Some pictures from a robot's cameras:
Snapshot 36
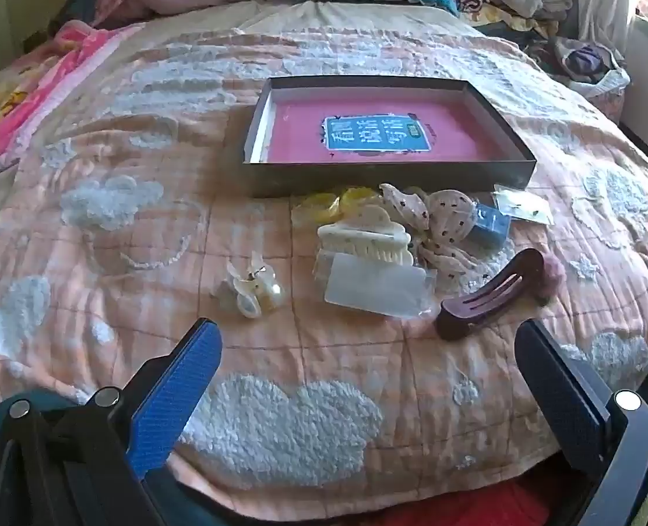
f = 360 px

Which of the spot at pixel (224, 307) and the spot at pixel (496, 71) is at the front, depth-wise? The spot at pixel (224, 307)
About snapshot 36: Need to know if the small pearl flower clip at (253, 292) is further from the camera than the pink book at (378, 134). No
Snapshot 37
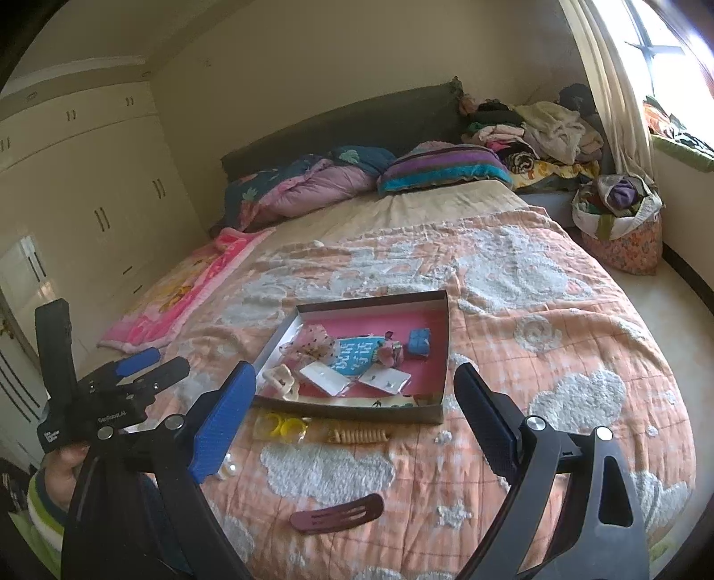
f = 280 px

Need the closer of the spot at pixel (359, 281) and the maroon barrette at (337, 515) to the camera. The maroon barrette at (337, 515)
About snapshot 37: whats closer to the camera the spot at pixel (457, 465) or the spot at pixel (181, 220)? The spot at pixel (457, 465)
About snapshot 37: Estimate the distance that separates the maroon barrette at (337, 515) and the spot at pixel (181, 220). Around 3.097 meters
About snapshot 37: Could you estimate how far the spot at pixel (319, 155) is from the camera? Around 1.488 meters
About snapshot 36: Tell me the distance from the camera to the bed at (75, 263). Around 0.293 meters
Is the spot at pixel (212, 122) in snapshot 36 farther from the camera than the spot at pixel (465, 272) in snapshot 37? No
